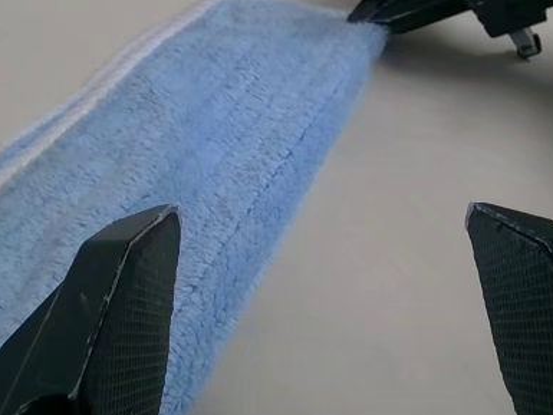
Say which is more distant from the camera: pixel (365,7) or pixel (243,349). Pixel (365,7)
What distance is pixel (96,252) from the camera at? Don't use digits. Three inches
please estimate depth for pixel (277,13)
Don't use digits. Twelve inches
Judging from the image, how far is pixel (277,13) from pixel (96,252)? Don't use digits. Ten inches
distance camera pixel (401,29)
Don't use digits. Twelve inches
